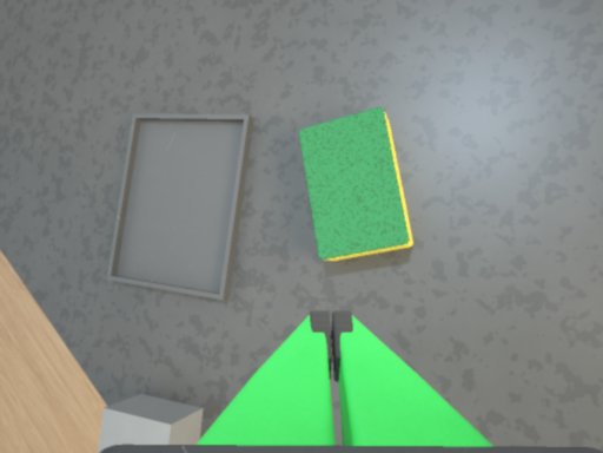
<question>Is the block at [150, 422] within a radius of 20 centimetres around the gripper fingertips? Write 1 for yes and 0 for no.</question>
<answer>0</answer>
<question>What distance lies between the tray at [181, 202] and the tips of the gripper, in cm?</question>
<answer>Looks like 30.5 centimetres.</answer>
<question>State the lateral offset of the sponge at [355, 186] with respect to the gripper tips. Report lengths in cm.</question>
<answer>Something like 3.1 centimetres to the right.</answer>
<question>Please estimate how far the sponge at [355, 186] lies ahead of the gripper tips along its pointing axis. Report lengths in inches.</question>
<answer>I'd say 7.5 inches.</answer>
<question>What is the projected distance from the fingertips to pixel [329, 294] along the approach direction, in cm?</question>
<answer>Looks like 16.8 centimetres.</answer>
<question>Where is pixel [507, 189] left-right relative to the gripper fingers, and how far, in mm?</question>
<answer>Looks like 143 millimetres to the right.</answer>
